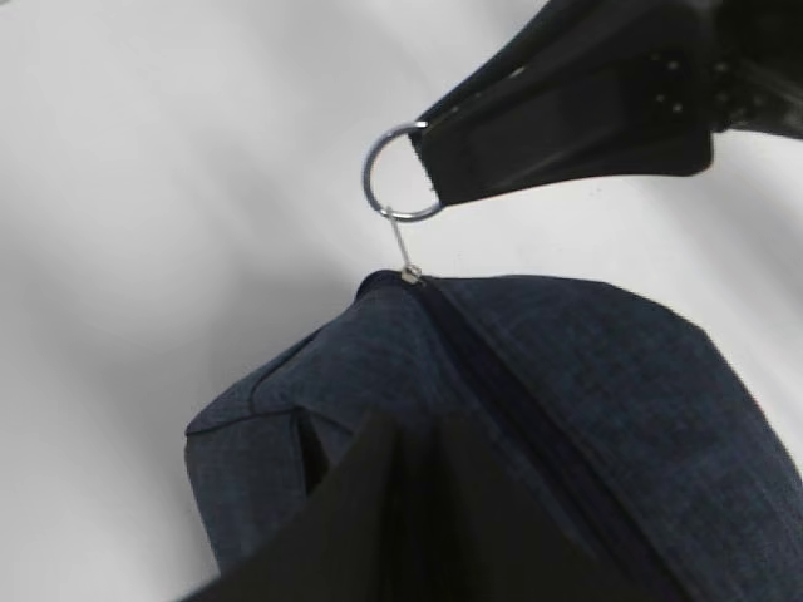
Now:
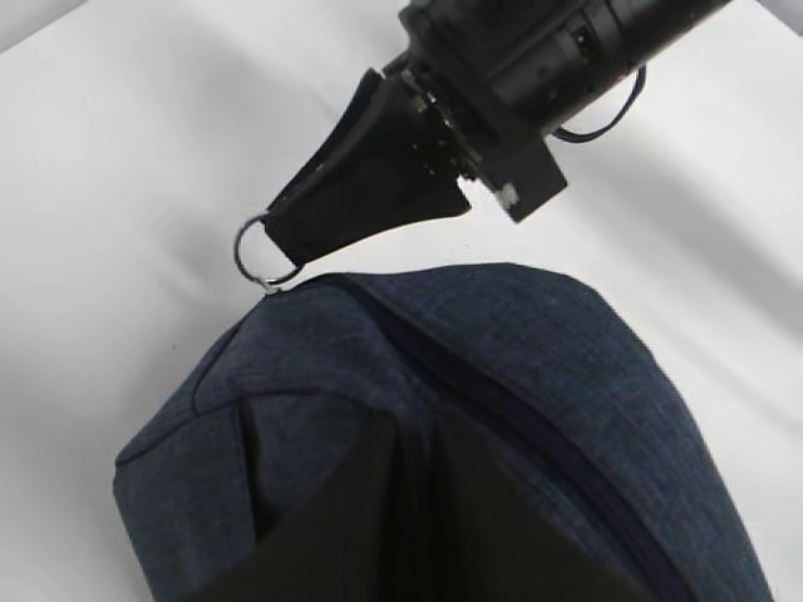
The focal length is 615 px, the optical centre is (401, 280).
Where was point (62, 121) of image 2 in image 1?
[158, 44]
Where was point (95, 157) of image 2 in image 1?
[186, 88]
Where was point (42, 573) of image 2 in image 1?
[72, 500]
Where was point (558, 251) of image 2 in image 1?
[634, 268]
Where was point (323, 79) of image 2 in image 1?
[424, 46]
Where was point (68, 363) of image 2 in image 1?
[129, 293]
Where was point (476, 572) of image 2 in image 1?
on the gripper
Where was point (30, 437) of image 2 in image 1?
[82, 361]
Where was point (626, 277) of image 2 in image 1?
[699, 307]
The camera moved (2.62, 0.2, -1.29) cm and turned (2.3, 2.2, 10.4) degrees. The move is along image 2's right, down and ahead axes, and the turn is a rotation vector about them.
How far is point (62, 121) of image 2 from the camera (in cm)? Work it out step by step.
Same point in image 1: (158, 44)
Lens distortion: small
Corrected for the turn = (158, 44) rotated by (-2.3, -2.2, -10.4) degrees = (97, 118)
Shift in x = 97 − 62 = 35 px
Pixels from centre = 97 − 401 = -304 px
Depth = (focal length × move right − pixels from centre × move ahead) / shift = (615 × 2.62 − (-304) × (-1.29)) / 35 = (1611.3 − 392.16) / 35 = 1219.14 / 35 = 34.8 cm
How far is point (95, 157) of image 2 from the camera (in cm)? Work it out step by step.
Same point in image 1: (186, 88)
Lens distortion: small
Corrected for the turn = (186, 88) rotated by (-2.3, -2.2, -10.4) degrees = (132, 156)
Shift in x = 132 − 95 = 37 px
Pixels from centre = 132 − 401 = -269 px
Depth = (focal length × move right − pixels from centre × move ahead) / shift = (615 × 2.62 − (-269) × (-1.29)) / 37 = (1611.3 − 347.01) / 37 = 1264.29 / 37 = 34.2 cm
